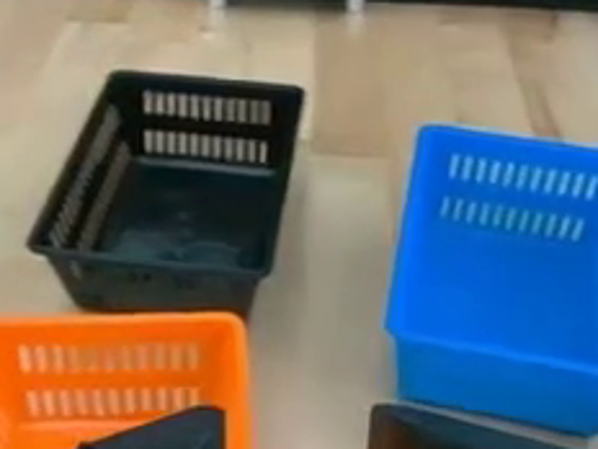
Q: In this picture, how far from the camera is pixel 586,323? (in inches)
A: about 17.5 in
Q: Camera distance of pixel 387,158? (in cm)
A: about 55.7 cm
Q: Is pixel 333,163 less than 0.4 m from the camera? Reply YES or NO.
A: NO
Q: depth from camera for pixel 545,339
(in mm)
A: about 432 mm
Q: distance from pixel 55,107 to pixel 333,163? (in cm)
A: about 20.4 cm
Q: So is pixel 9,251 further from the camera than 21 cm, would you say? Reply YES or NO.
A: YES
